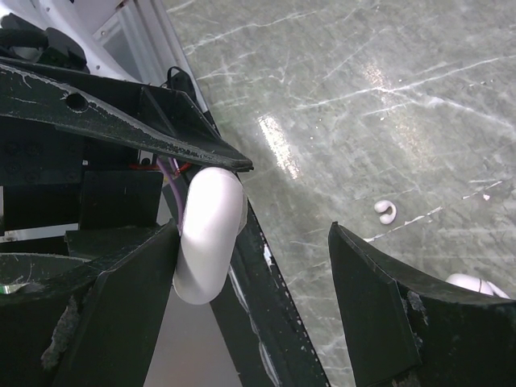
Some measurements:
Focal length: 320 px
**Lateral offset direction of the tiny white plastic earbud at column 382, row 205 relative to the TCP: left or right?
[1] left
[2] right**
[2]

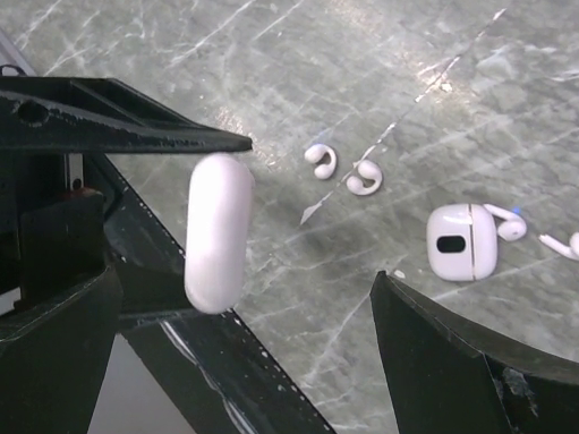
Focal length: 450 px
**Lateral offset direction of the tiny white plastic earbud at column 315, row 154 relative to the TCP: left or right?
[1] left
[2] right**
[2]

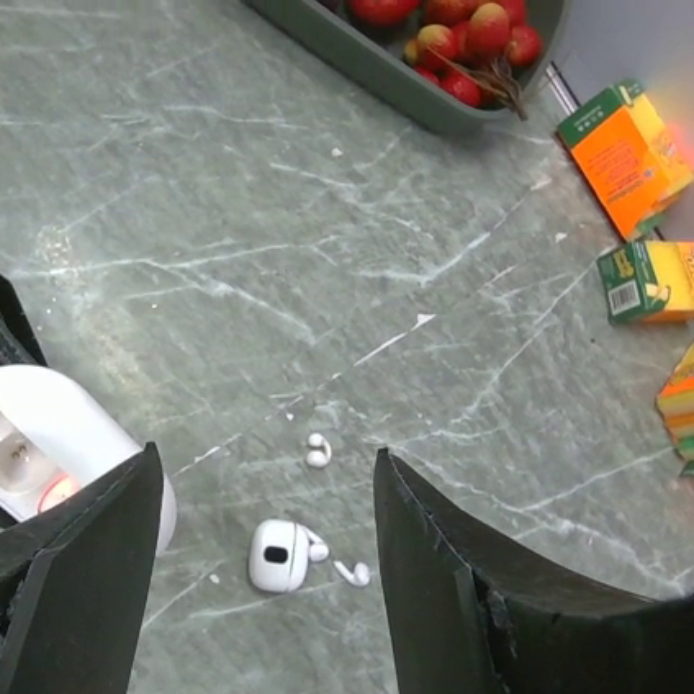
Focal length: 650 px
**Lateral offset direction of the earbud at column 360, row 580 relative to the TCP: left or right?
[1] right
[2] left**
[1]

